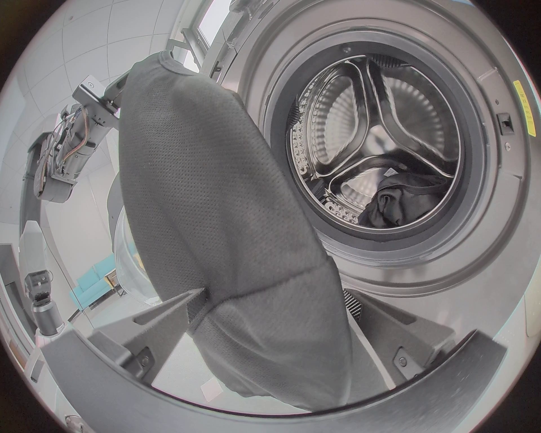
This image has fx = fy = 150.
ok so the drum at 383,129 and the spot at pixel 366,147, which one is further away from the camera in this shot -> spot at pixel 366,147
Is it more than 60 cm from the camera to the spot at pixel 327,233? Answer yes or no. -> No
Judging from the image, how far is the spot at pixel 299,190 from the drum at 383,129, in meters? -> 0.28
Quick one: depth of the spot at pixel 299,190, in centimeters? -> 32
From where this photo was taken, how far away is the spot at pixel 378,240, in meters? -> 0.23
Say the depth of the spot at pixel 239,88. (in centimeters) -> 21
